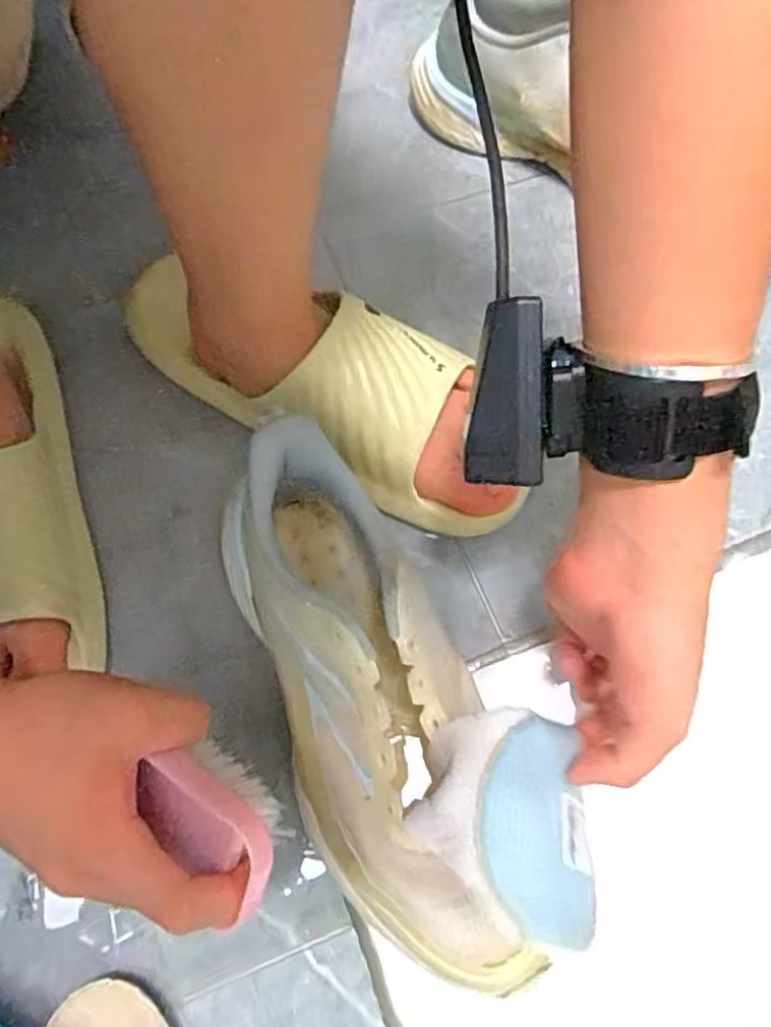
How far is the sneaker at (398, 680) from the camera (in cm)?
31.9
